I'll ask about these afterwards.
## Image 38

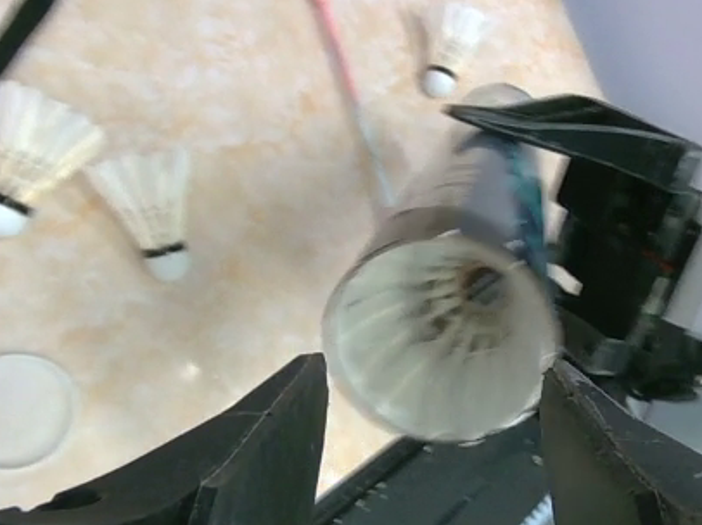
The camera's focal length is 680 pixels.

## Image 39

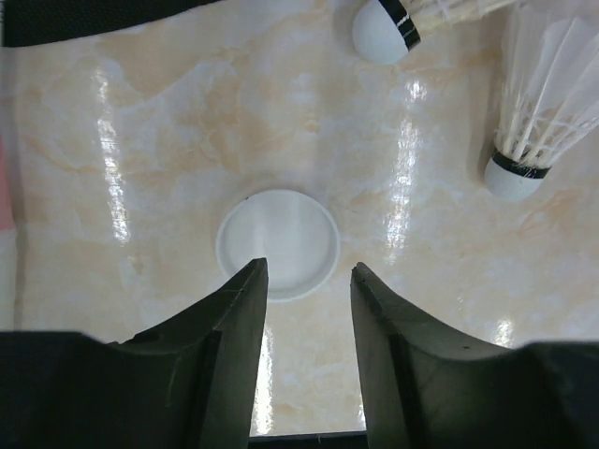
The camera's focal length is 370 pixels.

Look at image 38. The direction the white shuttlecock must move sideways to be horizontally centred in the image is right.
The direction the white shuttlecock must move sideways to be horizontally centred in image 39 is left.
